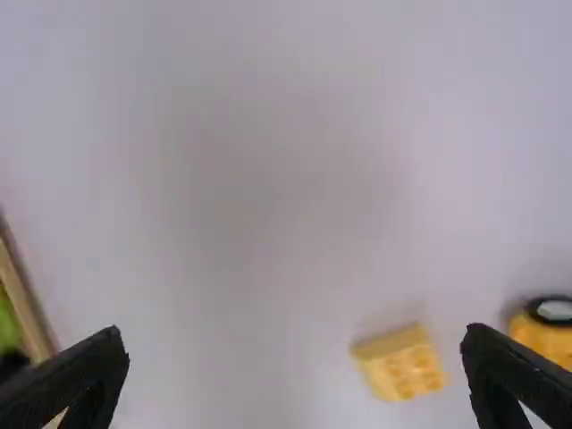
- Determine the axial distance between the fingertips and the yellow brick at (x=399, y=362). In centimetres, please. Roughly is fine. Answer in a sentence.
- Measured along the approach axis, the fingertips are short of the yellow brick at (x=399, y=362) by 7 cm.
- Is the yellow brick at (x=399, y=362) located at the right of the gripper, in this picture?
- yes
